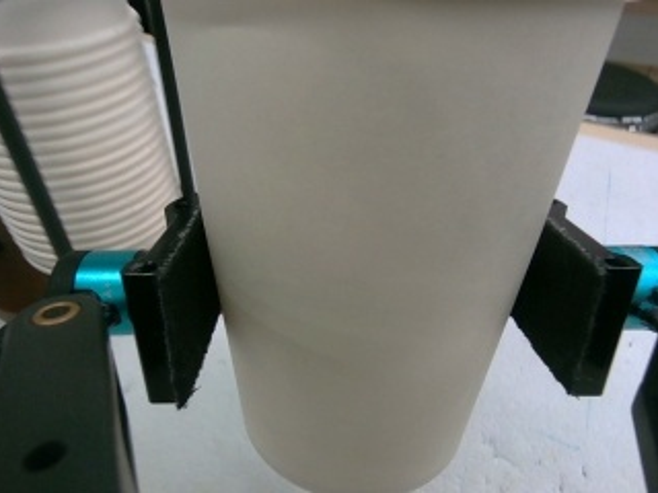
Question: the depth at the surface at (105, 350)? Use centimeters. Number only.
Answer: 6.2

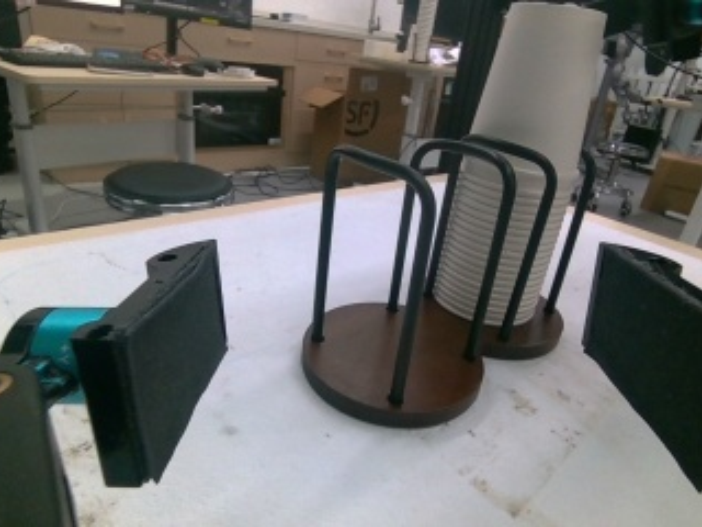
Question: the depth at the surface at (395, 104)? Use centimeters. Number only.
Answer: 257.4

